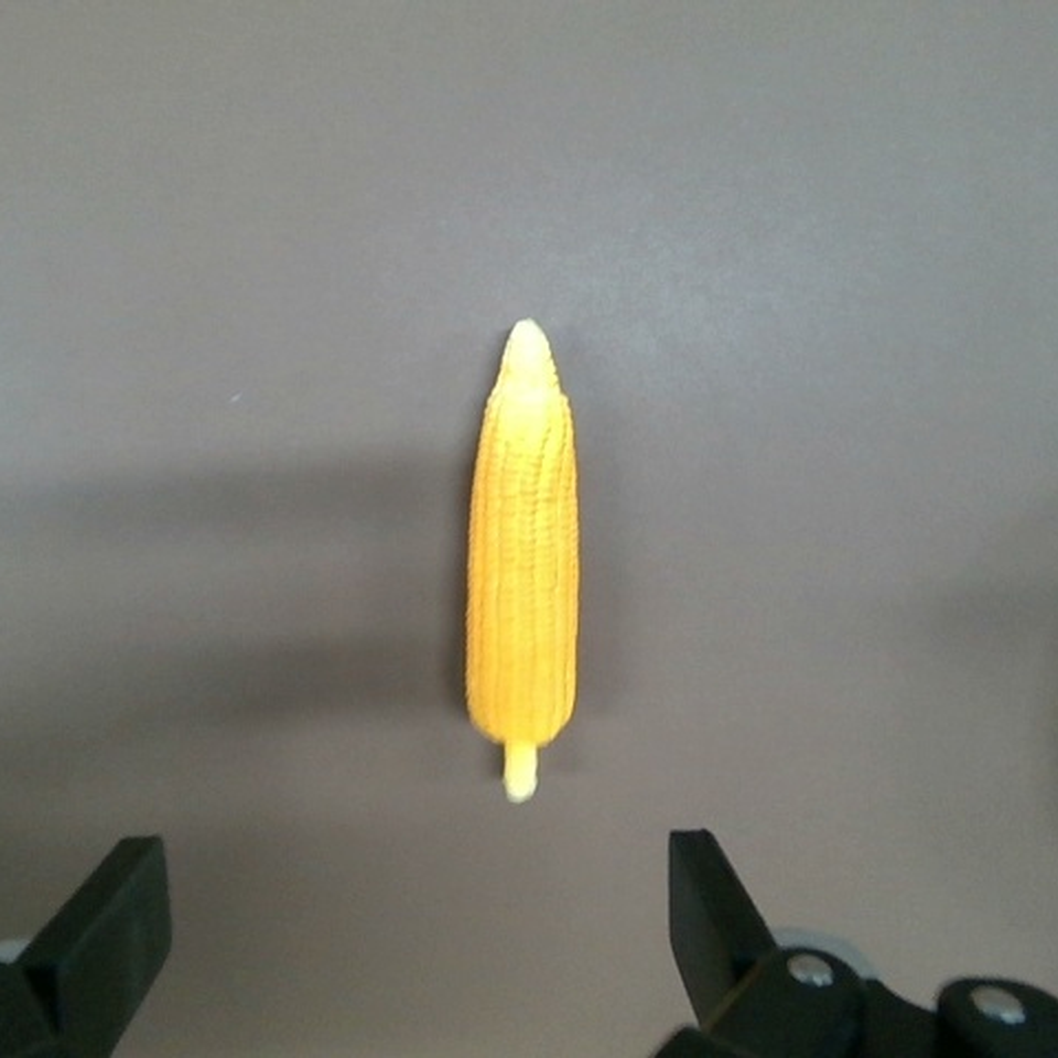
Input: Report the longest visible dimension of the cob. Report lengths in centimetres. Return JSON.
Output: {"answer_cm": 21.6}
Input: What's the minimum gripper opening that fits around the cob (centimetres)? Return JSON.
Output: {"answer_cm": 4.5}
